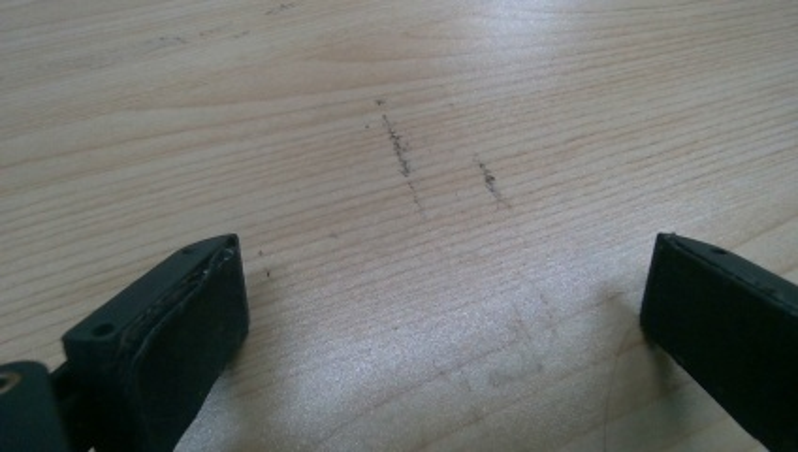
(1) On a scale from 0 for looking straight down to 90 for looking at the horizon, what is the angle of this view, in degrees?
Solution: 26
